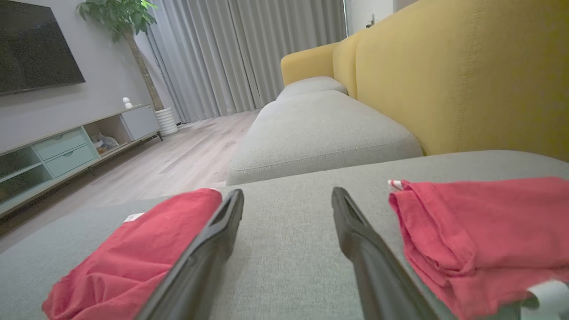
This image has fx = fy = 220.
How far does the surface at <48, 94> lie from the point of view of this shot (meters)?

It's roughly 1.881 meters from the lens.

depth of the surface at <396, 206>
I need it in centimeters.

The camera is 21.1 centimeters from the surface at <396, 206>.

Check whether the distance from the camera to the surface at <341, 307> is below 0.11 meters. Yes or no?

no

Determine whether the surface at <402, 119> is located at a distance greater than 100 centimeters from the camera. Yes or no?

no

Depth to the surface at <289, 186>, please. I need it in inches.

The camera is 15.0 inches from the surface at <289, 186>.

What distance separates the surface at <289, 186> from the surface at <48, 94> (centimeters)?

Just about 274.4 centimeters.

